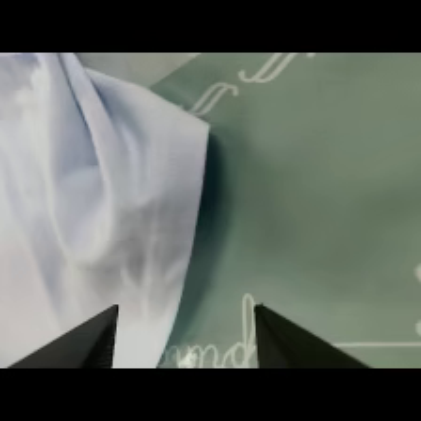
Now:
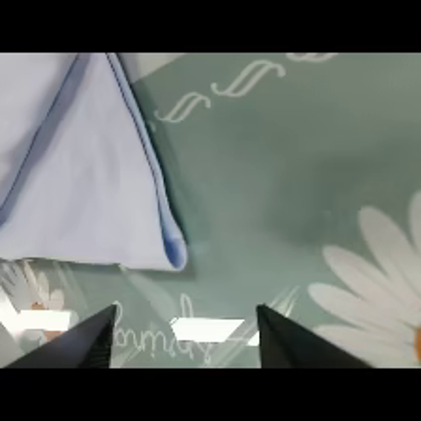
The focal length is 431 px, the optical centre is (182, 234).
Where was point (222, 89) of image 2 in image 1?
moved
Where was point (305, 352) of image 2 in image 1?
on the gripper
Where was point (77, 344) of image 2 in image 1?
on the gripper
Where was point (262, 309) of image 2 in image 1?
on the gripper
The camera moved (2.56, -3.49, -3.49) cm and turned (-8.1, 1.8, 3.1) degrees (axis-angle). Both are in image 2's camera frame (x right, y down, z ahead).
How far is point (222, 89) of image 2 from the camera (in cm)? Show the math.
In image 1: it moved, so can't triangulate
Depth by eye ≈ 17.7 cm
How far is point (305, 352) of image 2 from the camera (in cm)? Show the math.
In image 1: it moves with the camera, so can't triangulate
Depth by eye ≈ 14.3 cm
